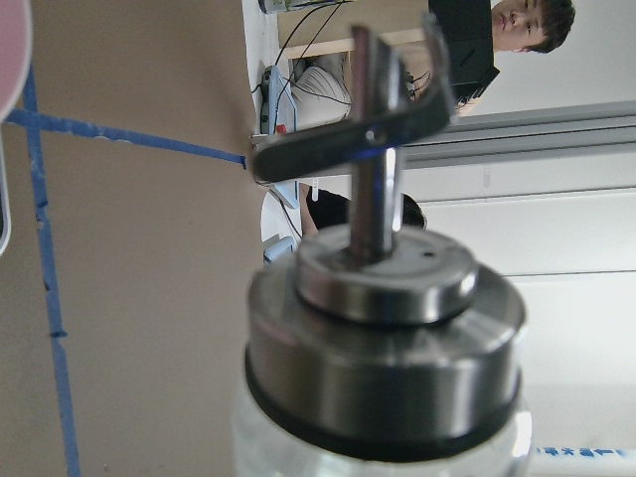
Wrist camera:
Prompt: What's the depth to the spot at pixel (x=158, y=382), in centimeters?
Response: 38.0 centimeters

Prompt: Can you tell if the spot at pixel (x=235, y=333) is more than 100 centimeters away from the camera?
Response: nope

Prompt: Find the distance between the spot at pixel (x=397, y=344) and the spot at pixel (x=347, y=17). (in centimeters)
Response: 123.1 centimeters

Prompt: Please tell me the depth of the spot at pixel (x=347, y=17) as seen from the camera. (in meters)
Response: 1.210 meters

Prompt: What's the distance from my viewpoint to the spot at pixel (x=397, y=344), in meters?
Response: 0.144 meters

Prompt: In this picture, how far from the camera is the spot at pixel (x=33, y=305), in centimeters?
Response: 25.9 centimeters

